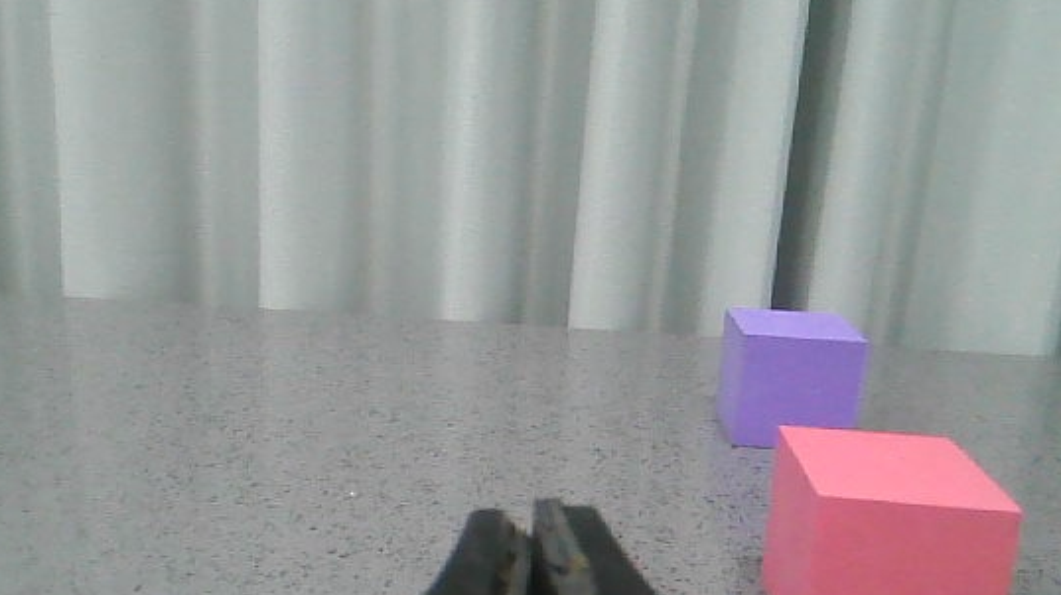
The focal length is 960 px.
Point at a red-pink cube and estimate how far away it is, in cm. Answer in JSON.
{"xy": [892, 534], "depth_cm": 28.9}
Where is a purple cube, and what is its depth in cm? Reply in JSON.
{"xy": [791, 371], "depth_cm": 47.9}
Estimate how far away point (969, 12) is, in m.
0.685
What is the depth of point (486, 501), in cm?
41.1
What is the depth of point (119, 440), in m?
0.454
